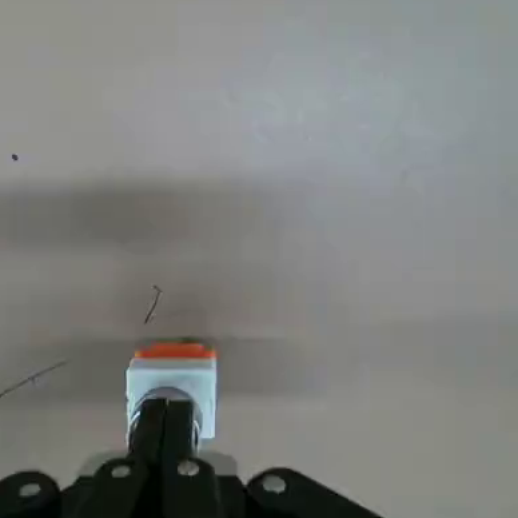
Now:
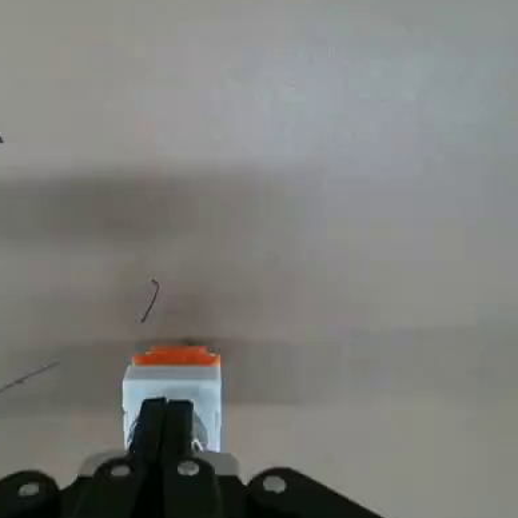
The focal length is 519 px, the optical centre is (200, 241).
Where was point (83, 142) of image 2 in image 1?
[90, 154]
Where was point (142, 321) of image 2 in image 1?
[145, 321]
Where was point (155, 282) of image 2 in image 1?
[157, 288]
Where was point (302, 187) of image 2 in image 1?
[293, 195]
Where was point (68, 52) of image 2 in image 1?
[76, 72]
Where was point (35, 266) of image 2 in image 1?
[45, 270]
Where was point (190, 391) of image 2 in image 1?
[188, 381]
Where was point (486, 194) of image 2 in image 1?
[463, 200]
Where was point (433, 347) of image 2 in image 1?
[416, 342]
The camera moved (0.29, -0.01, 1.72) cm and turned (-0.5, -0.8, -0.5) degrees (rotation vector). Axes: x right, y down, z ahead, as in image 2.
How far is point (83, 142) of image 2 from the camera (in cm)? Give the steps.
In image 1: (90, 154)
Lens distortion: small
Corrected for the turn = (90, 154) rotated by (0.5, 0.8, 0.5) degrees = (98, 149)
Disparity in x = 98 - 83 = 15 px
Pixels from centre = 98 - 200 = -102 px
Depth = (focal length * move right - pixels from centre * move ahead) / disparity = (519 * 0.29 - (-102) * 1.72) / 15 = (150.51 - (-175.44)) / 15 = 325.95 / 15 = 21.7 cm
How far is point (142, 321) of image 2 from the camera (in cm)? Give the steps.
In image 1: (145, 321)
Lens distortion: small
Corrected for the turn = (145, 321) rotated by (0.5, 0.8, 0.5) degrees = (152, 316)
Disparity in x = 152 - 142 = 10 px
Pixels from centre = 152 - 200 = -48 px
Depth = (focal length * move right - pixels from centre * move ahead) / disparity = (519 * 0.29 - (-48) * 1.72) / 10 = (150.51 - (-82.56)) / 10 = 233.07 / 10 = 23.3 cm
